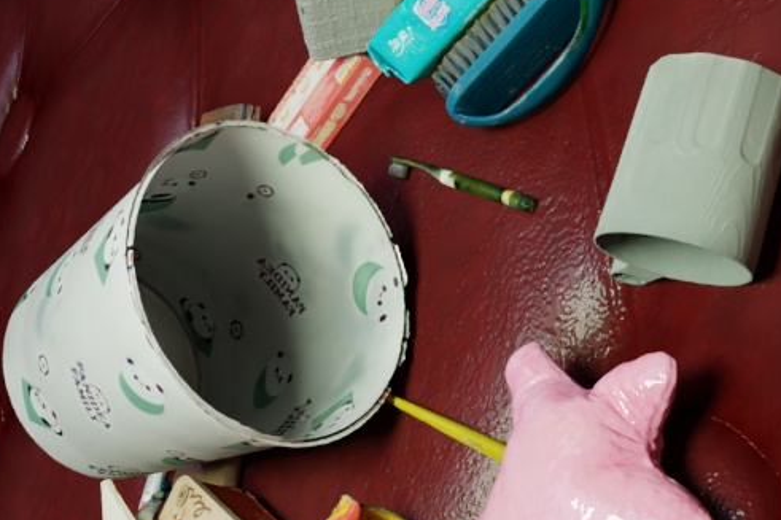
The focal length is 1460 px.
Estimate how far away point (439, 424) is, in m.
0.966
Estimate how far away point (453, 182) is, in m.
1.034
